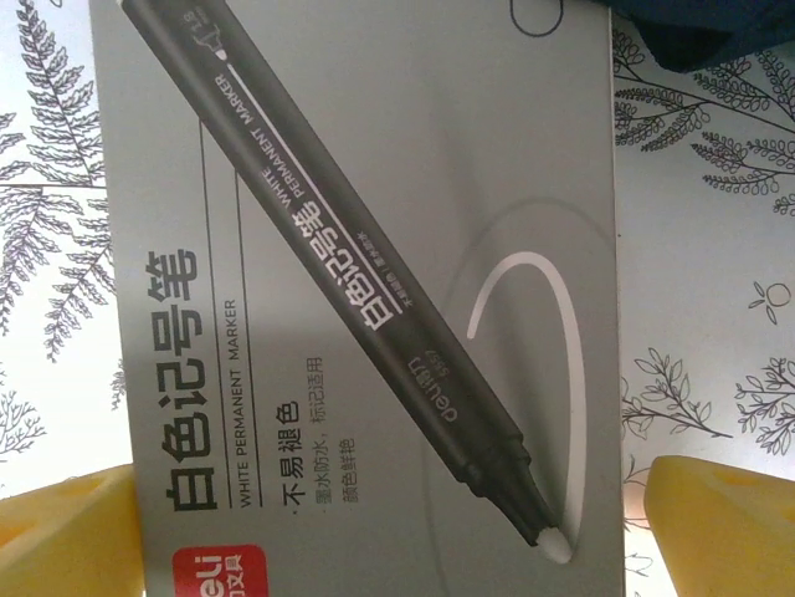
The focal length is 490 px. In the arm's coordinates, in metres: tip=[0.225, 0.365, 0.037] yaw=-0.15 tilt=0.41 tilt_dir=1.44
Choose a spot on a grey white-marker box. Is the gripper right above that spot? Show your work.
Grey white-marker box: pixel (377, 210)
Where the gripper would land: (407, 483)
Offset right in the picture ≈ -0.004 m
Offset up in the picture ≈ 0.050 m
Picture right, in the arm's axes = (cos(yaw), sin(yaw)) = (cos(-0.15), sin(-0.15)) = (0.989, -0.149)
Picture up, in the arm's axes = (-sin(yaw), cos(yaw)) = (0.149, 0.989)
Move = offset right × picture right + offset up × picture up = -0.004 × (0.989, -0.149) + 0.050 × (0.149, 0.989) = (0.003, 0.050) m
Goal = tip + move = (0.225, 0.365) + (0.003, 0.050) = (0.228, 0.415) m
Distance to move = √(0.003² + 0.050²) = 0.050 m
Lined up (within 0.02 m)? 0.050 ≥ 0.02, so no
